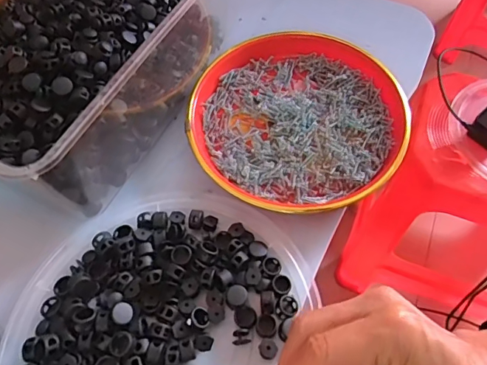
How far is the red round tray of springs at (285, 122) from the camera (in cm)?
46.8
